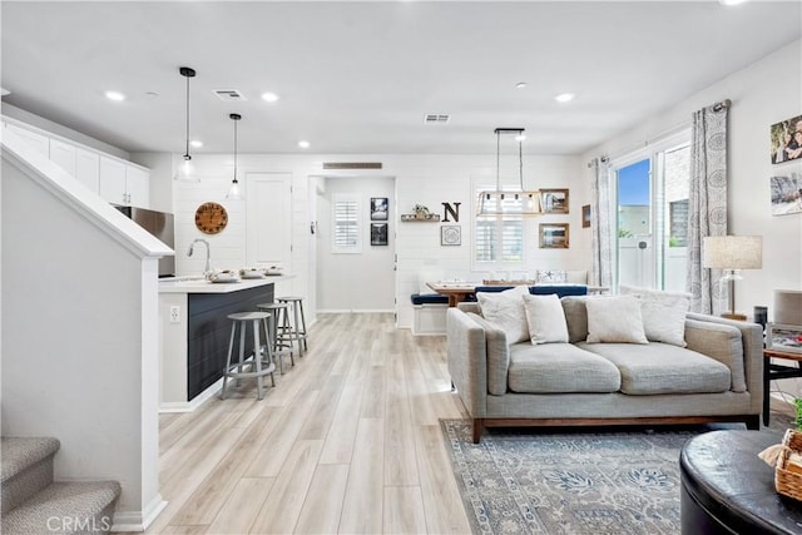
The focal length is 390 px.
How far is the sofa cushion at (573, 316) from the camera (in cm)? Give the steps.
Edge pixels: (572, 296), (578, 342)
Physical size ≈ 37.8 cm
Size in the image = sqrt((578 - 572)^2 + (342 - 296)^2) = 46 px
Depth = focal length * physical size / size in the image = 390 * 37.8 / 46 = 320.5 cm
